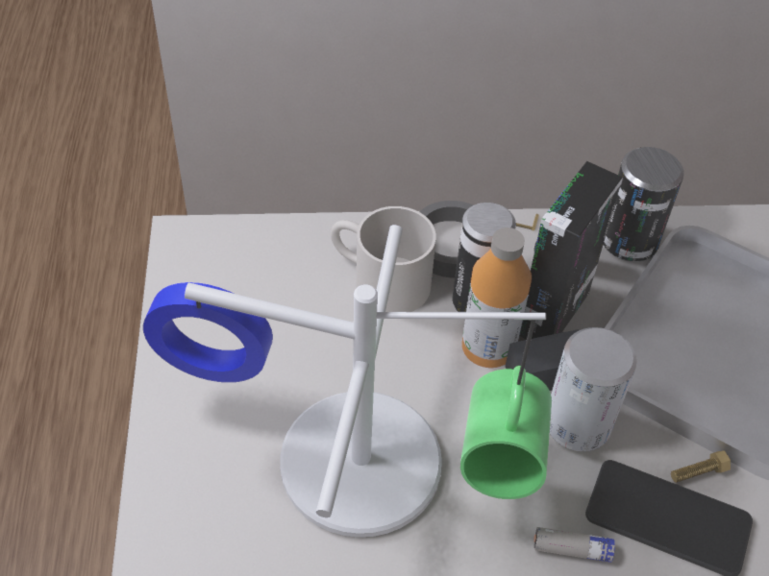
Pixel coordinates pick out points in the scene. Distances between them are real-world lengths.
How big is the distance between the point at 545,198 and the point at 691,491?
706 millimetres

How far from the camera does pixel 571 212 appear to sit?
97.8cm

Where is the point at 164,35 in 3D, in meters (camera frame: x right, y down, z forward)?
(-0.281, -0.324, 1.339)

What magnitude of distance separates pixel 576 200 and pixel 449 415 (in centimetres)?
24.7

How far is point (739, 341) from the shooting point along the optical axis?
1.11 m

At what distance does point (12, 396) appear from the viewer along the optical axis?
192.6 cm

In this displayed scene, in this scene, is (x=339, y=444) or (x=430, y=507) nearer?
(x=339, y=444)

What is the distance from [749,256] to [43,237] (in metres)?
1.50

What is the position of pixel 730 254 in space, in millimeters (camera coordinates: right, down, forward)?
(391, -38, 1185)

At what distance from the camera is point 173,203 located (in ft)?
7.37

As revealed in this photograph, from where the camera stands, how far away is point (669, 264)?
1.18 m

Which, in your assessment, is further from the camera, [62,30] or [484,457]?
[62,30]

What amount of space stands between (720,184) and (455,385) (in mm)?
749

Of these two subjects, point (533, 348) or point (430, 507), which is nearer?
point (430, 507)

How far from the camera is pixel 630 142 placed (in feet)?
5.03

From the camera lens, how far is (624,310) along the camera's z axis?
1.12 metres

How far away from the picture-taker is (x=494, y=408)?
887 mm
